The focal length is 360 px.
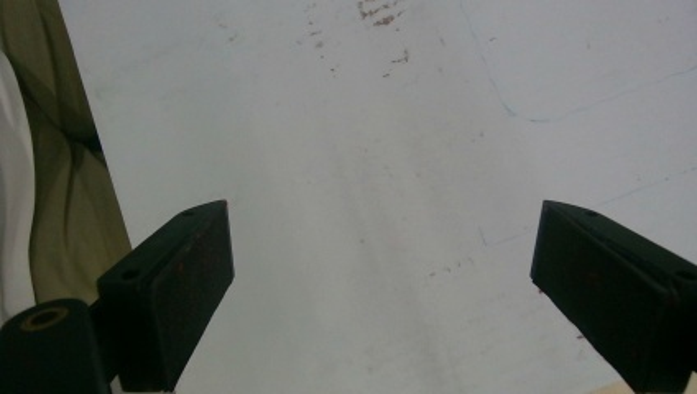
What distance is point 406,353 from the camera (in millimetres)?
258

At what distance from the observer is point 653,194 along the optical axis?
265 millimetres

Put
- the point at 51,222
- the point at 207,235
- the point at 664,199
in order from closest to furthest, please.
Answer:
the point at 207,235
the point at 664,199
the point at 51,222

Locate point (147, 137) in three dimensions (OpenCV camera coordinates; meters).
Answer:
(-0.155, -0.046, 0.274)

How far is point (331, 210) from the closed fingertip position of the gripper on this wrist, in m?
0.156

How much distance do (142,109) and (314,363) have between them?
234 millimetres

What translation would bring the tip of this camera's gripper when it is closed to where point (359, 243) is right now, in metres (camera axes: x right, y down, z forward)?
(0.000, 0.029, 0.153)

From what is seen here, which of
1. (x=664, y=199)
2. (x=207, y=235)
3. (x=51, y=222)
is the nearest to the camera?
(x=207, y=235)

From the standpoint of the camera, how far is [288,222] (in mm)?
267

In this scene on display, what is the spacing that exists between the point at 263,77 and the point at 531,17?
0.214m

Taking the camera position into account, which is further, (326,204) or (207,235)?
(326,204)

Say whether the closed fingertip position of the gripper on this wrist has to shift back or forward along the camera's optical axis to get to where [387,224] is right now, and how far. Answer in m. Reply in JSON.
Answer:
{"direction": "forward", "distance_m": 0.154}

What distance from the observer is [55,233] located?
36.1cm

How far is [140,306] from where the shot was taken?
60 mm

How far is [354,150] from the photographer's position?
0.888ft

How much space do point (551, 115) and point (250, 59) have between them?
23.5 centimetres

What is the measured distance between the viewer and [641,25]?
0.903 ft

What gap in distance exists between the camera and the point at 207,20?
280 millimetres

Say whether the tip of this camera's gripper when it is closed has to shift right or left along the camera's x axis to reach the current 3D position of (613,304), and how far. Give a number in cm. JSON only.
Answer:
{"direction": "right", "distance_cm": 4.4}

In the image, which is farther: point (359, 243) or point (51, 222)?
point (51, 222)

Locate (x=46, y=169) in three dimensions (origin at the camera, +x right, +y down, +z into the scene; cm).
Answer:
(-32.6, -2.9, 38.4)

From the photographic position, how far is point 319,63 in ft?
0.906

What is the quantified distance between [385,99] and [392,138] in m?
0.031

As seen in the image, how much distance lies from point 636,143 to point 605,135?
0.024 m

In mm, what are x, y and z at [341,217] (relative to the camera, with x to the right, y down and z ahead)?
(-5, 16, 267)

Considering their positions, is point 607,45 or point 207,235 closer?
point 207,235

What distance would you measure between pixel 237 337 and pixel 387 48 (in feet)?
0.806
